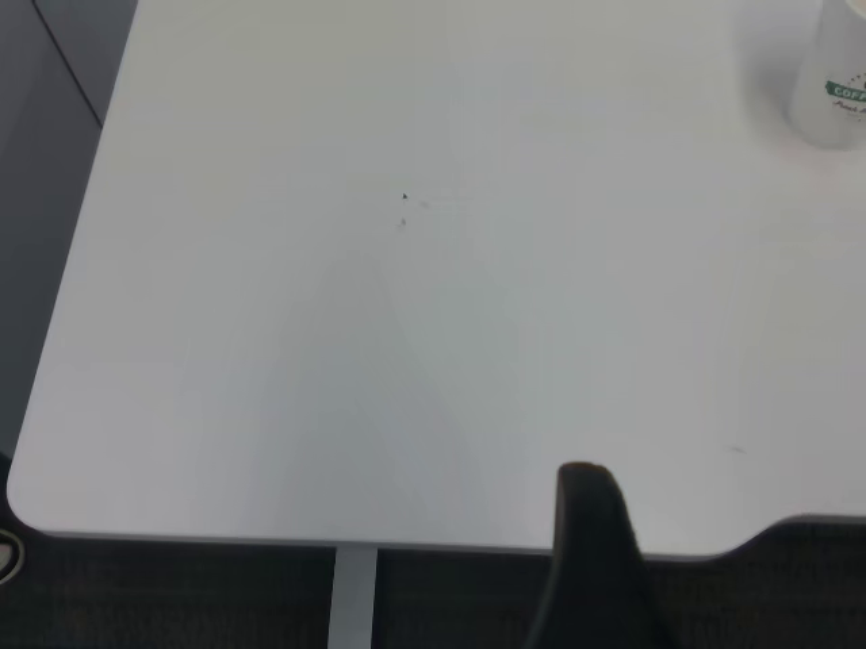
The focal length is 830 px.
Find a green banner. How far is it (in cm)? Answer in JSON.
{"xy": [836, 91], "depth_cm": 56.1}
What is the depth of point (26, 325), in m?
1.045
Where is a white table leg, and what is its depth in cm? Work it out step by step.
Position in the image: (349, 629)
Edge pixels: (332, 597), (374, 600)
Apparent size = sqrt((374 - 332)**2 + (600 - 597)**2) = 42 px
True size ~ 6.5 cm
Distance = focal length * true size / apparent size = 830 * 6.5 / 42 = 128.5 cm
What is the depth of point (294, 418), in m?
0.515
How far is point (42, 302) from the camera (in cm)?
107.1
